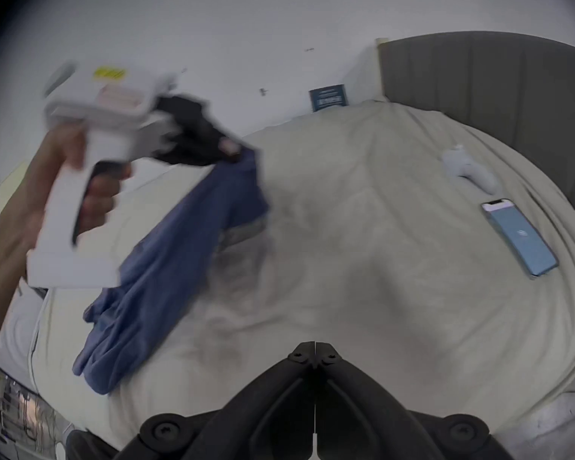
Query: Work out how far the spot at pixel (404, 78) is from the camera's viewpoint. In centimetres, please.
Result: Around 59.8 cm.
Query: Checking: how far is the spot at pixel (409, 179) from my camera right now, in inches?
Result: It's about 12.7 in away.
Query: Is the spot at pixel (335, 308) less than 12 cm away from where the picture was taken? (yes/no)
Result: No
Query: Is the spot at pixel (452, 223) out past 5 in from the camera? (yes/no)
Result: Yes
